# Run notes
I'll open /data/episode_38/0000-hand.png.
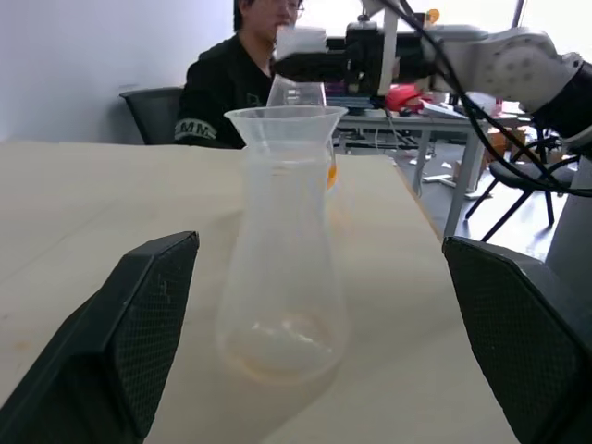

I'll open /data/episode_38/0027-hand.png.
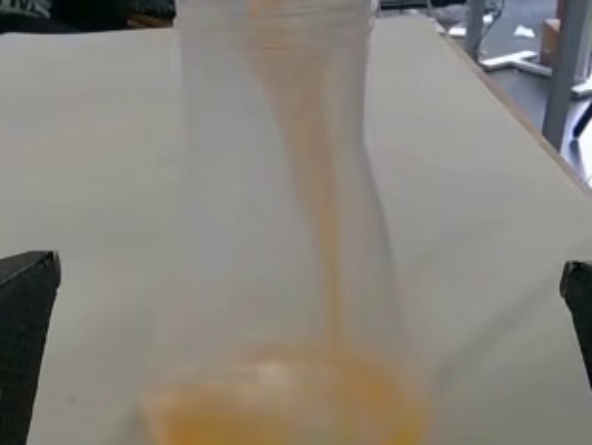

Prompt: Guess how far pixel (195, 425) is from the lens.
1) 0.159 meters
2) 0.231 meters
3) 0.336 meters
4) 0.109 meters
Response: 2) 0.231 meters

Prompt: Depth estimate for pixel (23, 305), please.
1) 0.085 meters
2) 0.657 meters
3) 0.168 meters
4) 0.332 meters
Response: 1) 0.085 meters

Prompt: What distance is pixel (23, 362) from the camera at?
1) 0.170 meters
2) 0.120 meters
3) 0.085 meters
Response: 3) 0.085 meters

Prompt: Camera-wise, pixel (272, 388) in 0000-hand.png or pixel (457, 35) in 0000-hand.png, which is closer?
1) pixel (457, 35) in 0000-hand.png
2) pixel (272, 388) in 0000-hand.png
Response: 2) pixel (272, 388) in 0000-hand.png

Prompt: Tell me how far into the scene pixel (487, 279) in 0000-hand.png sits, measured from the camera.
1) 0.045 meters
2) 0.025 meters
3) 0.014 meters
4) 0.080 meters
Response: 4) 0.080 meters

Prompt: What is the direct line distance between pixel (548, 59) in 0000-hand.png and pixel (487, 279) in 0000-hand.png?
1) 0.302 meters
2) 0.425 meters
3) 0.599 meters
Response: 1) 0.302 meters

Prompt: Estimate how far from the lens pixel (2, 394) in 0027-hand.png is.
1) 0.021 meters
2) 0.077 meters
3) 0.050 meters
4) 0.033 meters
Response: 2) 0.077 meters

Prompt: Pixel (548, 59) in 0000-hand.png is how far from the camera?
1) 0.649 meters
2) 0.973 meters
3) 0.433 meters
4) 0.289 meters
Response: 4) 0.289 meters

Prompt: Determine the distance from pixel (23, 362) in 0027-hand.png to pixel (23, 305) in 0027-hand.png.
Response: 0.007 meters.

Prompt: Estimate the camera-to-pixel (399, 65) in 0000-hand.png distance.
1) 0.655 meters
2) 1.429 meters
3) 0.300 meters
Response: 3) 0.300 meters

